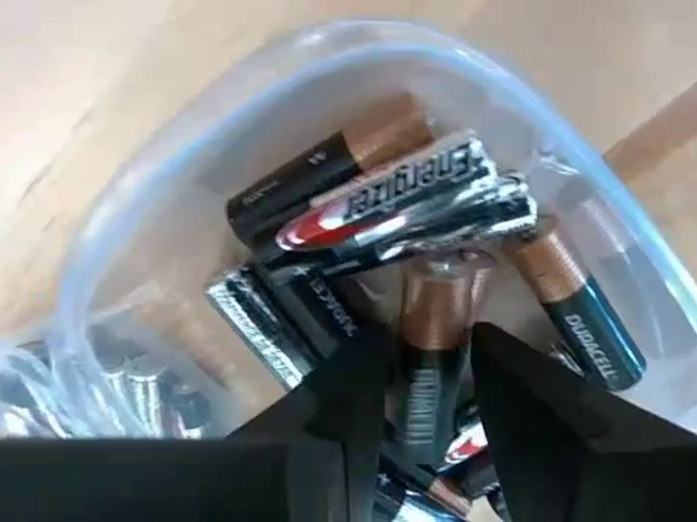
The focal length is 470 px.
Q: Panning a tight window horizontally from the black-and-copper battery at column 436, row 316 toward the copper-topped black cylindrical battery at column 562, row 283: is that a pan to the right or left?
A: Right
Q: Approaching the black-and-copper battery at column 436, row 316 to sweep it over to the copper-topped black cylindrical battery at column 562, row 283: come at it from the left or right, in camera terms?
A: Left
